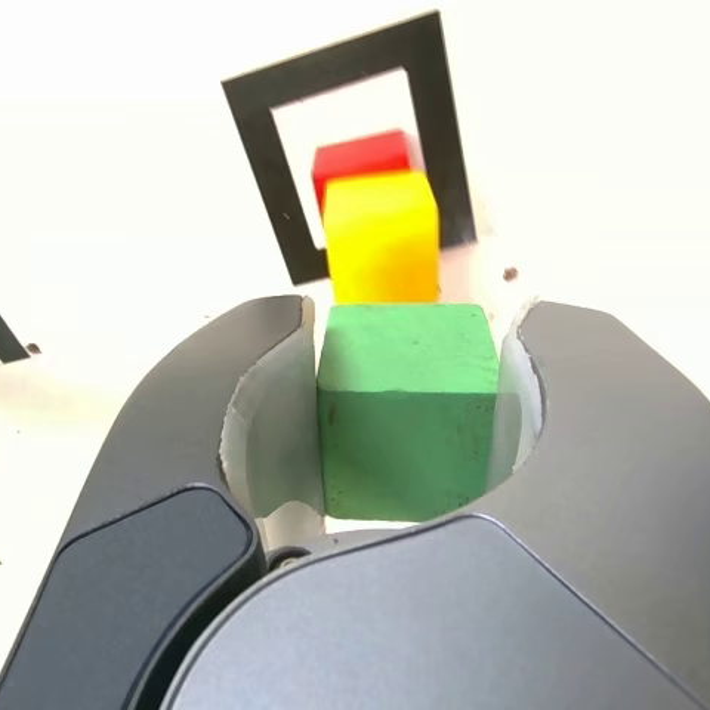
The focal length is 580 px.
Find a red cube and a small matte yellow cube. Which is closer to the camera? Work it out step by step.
Red cube: at (385, 151), depth ≈ 23.7 cm
Small matte yellow cube: at (382, 221), depth ≈ 20.3 cm
Comparison: 20.3 < 23.7
Closer to the camera: small matte yellow cube
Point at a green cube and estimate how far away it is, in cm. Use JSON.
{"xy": [382, 413], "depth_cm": 11.3}
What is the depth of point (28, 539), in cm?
44.9
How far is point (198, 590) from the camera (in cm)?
6.2
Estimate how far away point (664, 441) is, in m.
0.068
